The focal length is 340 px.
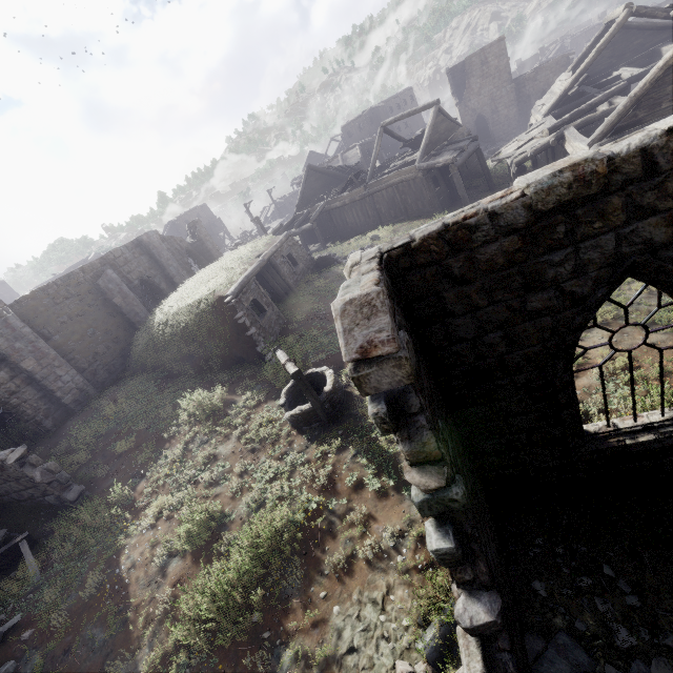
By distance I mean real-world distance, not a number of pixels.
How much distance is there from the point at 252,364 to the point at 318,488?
665 centimetres

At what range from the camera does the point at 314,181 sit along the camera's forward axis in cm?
3447

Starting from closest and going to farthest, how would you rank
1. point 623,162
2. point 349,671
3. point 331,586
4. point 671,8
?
point 623,162, point 349,671, point 331,586, point 671,8

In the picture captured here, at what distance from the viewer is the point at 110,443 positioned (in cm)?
1181

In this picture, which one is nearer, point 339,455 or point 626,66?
point 339,455

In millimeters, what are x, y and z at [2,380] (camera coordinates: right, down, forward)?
(-12387, 1619, 12484)

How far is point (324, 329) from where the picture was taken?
568 inches

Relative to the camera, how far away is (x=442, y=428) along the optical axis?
3914 millimetres

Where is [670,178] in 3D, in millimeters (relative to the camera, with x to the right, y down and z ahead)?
(3354, -1590, 3381)

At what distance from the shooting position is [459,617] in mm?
3432

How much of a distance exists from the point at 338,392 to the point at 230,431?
3.71 metres

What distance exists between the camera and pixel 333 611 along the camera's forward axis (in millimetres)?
5805

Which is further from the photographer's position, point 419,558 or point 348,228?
point 348,228

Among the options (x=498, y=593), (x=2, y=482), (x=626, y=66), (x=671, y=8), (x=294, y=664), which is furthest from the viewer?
(x=626, y=66)

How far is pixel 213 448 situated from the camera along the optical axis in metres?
10.2

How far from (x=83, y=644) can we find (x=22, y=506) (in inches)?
242

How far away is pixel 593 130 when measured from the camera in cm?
2367

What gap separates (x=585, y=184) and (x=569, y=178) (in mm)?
183

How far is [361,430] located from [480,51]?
151 ft

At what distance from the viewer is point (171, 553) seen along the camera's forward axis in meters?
7.50

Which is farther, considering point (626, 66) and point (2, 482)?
point (626, 66)

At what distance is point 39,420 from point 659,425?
18.5 meters

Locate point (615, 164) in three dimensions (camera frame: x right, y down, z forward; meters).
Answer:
(2.80, -1.72, 3.37)
